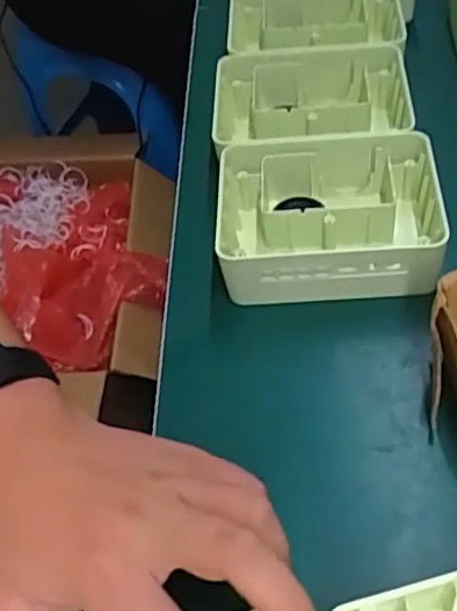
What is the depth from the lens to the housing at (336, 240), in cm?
45.3
